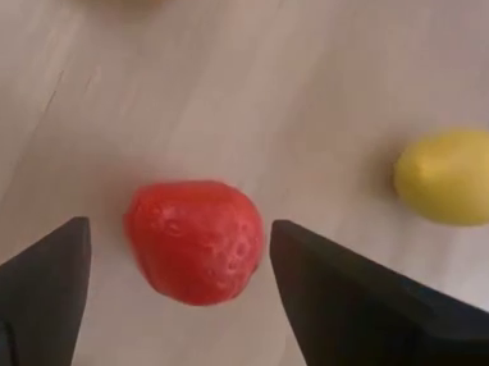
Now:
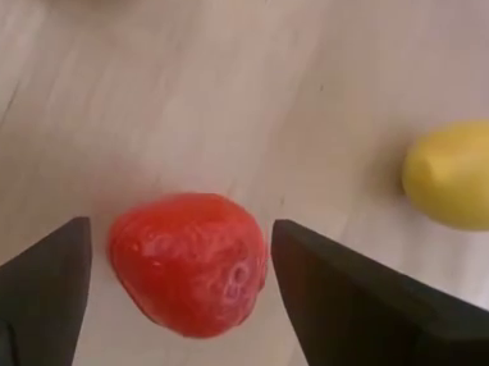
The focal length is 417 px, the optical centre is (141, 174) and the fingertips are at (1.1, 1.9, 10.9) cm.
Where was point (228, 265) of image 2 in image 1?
[232, 242]
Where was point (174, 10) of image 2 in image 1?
[199, 17]
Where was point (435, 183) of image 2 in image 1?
[423, 184]
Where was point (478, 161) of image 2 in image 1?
[461, 165]
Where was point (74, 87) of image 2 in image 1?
[107, 87]
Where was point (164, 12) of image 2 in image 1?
[190, 18]
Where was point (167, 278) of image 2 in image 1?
[176, 249]
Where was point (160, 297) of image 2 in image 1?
[169, 265]
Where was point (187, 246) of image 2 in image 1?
[197, 223]
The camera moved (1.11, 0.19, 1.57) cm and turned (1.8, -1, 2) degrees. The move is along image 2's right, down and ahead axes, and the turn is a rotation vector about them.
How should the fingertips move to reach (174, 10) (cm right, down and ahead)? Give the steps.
Match in image 1: (199, 17)
Lens distortion: small
Without the rotation = (199, 17) rotated by (-1.8, 1, -2) degrees = (200, 29)
Disparity in x = 200 − 174 = 26 px
Pixels from centre = 200 − 141 = 59 px
Depth = (focal length × move right − pixels from centre × move ahead) ÷ disparity = (417 × 1.11 − 59 × 1.57) ÷ 26 = (462.87 − 92.63) ÷ 26 = 370.24 ÷ 26 = 14.2 cm
Right of the camera = (x − centre x) × depth ÷ focal length = (174 − 141) × 14.2 ÷ 417 = 1.1 cm
Down from the camera = (y − centre y) × depth ÷ focal length = (10 − 174) × 14.2 ÷ 417 = -5.6 cm
From the fingertips = (right, down, depth) − fingertips = (1.1, -5.6, 14.2) − (1.1, 1.9, 10.9) = (0.0, -7.5, 3.3) cm
Would closing now pinch that exact spot? no
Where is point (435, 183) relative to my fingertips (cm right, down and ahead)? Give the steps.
Match in image 1: (423, 184)
Lens distortion: small
Without the rotation = (423, 184) rotated by (-1.8, 1, -2) degrees = (434, 187)
Disparity in y = 187 − 183 = 4 px, too small to triangulate
Estimated depth ≈ 15.5 cm
Right of the camera ≈ 11.1 cm
Down from the camera ≈ 0.3 cm
From the fingertips = (right, down, depth) − fingertips = (11.1, 0.3, 15.5) − (1.1, 1.9, 10.9) = (10.0, -1.6, 4.6) cm
Would closing now pinch that exact spot? no
